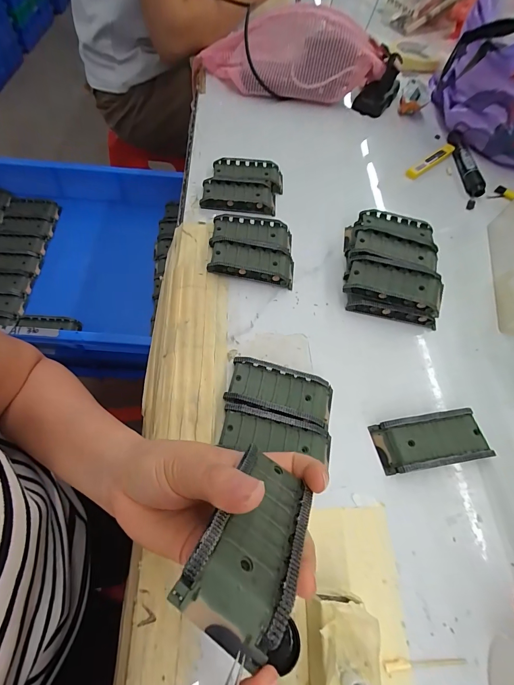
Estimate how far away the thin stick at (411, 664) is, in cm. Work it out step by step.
Edge pixels: (384, 671), (464, 658)
Real size parallel to the image plane ≈ 5.5 cm
Apparent size = √((464 − 384)² + (671 − 658)²) = 81 px
Focal length ≈ 320 px
Distance from the camera = focal length × real size ÷ apparent size = 320 × 5.5 ÷ 81 = 21.7 cm
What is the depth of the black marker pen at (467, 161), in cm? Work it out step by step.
Edge pixels: (450, 132), (480, 197)
Real size parallel to the image plane ≈ 10.6 cm
Apparent size = √((480 − 450)² + (197 − 132)²) = 72 px
Distance from the camera = focal length × real size ÷ apparent size = 320 × 10.6 ÷ 72 = 47.1 cm
